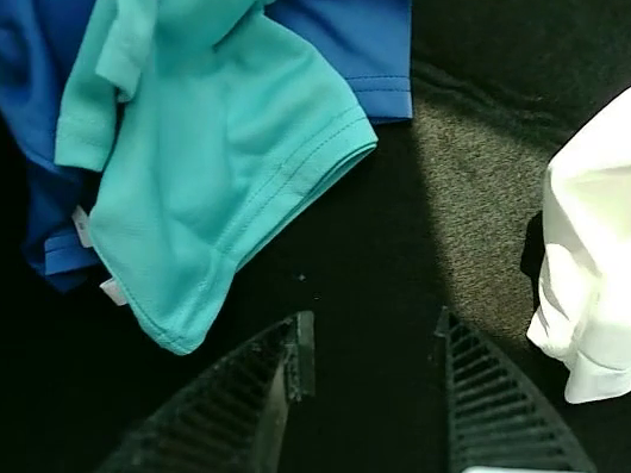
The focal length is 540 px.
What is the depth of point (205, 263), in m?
0.235
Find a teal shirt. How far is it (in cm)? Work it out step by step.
Pixel: (241, 125)
Edges: (99, 193), (324, 60)
Apparent span = √((324 - 99)² + (193 - 60)²) = 261 px
Actual span ≈ 10.6 cm
Depth = focal length · actual span / apparent span = 540 · 10.6 / 261 = 21.9 cm
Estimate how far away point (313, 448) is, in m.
0.287
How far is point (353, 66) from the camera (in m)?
0.240
